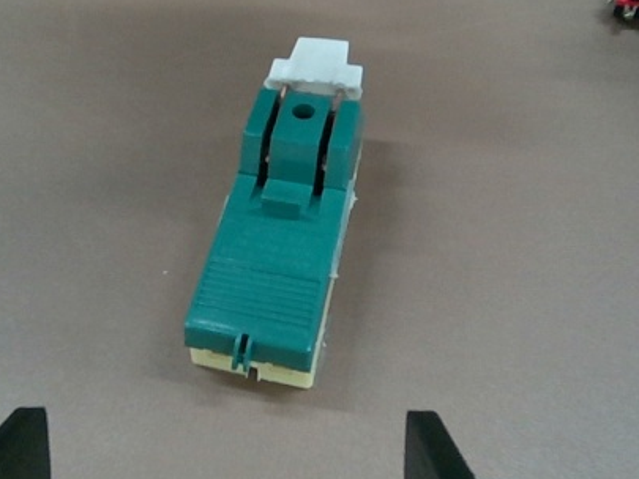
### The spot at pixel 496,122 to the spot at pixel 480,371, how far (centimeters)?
13.3 centimeters

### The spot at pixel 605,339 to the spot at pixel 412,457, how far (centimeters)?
12.3 centimeters

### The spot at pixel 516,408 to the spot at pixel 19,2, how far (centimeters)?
35.2 centimeters

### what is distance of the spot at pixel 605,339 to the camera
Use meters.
0.236 meters

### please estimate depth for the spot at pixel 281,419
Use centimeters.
21.1 centimeters

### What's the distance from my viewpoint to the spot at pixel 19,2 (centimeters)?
35.5 centimeters

